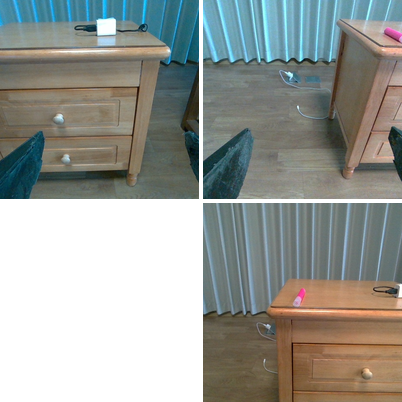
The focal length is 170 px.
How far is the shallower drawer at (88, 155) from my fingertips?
434mm

